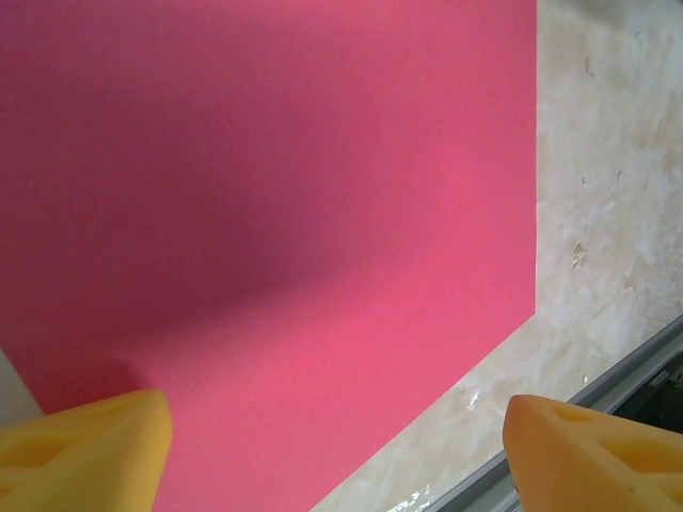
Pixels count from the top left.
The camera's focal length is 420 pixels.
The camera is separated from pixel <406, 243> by 14.3 cm.
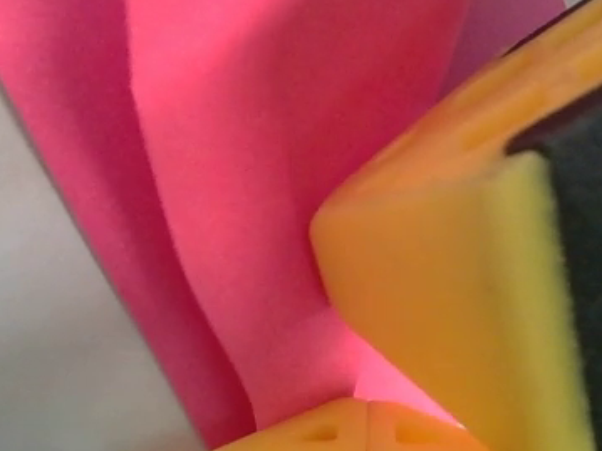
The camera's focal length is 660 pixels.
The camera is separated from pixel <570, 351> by 5.1 cm.
